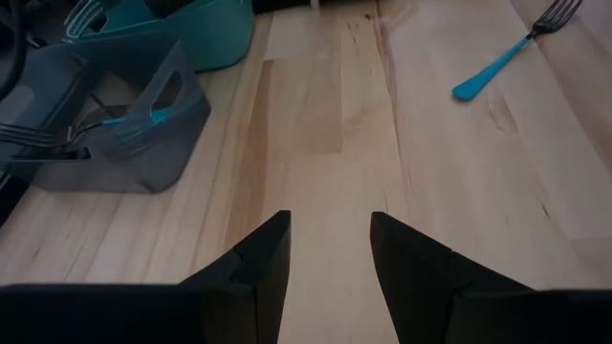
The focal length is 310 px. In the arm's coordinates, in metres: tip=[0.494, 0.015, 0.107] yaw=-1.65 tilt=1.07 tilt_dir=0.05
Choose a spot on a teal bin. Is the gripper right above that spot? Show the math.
Teal bin: pixel (213, 23)
Spot straight below the gripper: (364, 316)
Offset right in the picture ≈ -0.121 m
Offset up in the picture ≈ 0.280 m
Picture right, in the arm's axes = (cos(yaw), sin(yaw)) = (cos(-1.65), sin(-1.65)) = (-0.079, -0.997)
Picture up, in the arm's axes = (-sin(yaw), cos(yaw)) = (0.997, -0.079)
Move = offset right × picture right + offset up × picture up = -0.121 × (-0.079, -0.997) + 0.280 × (0.997, -0.079) = (0.289, 0.099) m
Goal = tip + move = (0.494, 0.015) + (0.289, 0.099) = (0.783, 0.114) m
Distance to move = √(0.289² + 0.099²) = 0.305 m
Lined up (within 0.02 m)? 0.305 ≥ 0.02, so no
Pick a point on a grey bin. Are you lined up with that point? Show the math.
Grey bin: pixel (128, 158)
Spot straight below the gripper: (364, 316)
Offset right in the picture ≈ -0.166 m
Offset up in the picture ≈ 0.110 m
Picture right, in the arm's axes = (cos(yaw), sin(yaw)) = (cos(-1.65), sin(-1.65)) = (-0.079, -0.997)
Picture up, in the arm's axes = (-sin(yaw), cos(yaw)) = (0.997, -0.079)
Move = offset right × picture right + offset up × picture up = -0.166 × (-0.079, -0.997) + 0.110 × (0.997, -0.079) = (0.123, 0.157) m
Goal = tip + move = (0.494, 0.015) + (0.123, 0.157) = (0.617, 0.172) m
Distance to move = √(0.123² + 0.157²) = 0.199 m
Lined up (within 0.02 m)? 0.199 ≥ 0.02, so no
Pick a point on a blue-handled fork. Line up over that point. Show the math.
Blue-handled fork: pixel (549, 18)
Spot straight below the gripper: (364, 316)
Offset right in the picture ≈ 0.212 m
Offset up in the picture ≈ 0.255 m
Picture right, in the arm's axes = (cos(yaw), sin(yaw)) = (cos(-1.65), sin(-1.65)) = (-0.079, -0.997)
Picture up, in the arm's axes = (-sin(yaw), cos(yaw)) = (0.997, -0.079)
Move = offset right × picture right + offset up × picture up = 0.212 × (-0.079, -0.997) + 0.255 × (0.997, -0.079) = (0.237, -0.232) m
Goal = tip + move = (0.494, 0.015) + (0.237, -0.232) = (0.731, -0.217) m
Distance to move = √(0.237² + (-0.232)²) = 0.332 m
Lined up already (within 0.02 m)? 0.332 ≥ 0.02, so no
